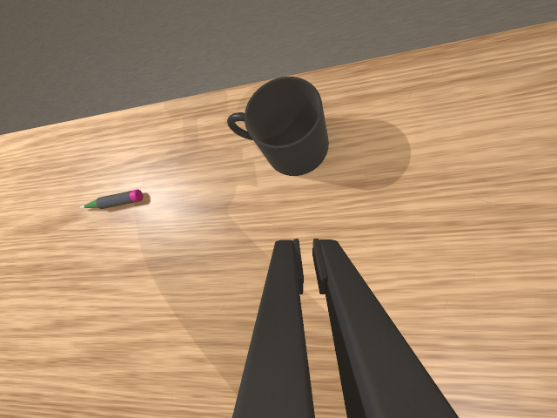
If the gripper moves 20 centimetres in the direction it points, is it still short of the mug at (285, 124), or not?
Yes.
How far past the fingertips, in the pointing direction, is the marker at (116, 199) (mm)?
Around 303 millimetres.
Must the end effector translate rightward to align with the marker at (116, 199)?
No.
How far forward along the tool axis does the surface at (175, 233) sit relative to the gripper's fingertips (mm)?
Around 264 millimetres.
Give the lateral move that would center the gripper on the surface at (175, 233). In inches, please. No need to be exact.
Left by 6 inches.
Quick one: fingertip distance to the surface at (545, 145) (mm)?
Around 369 millimetres.
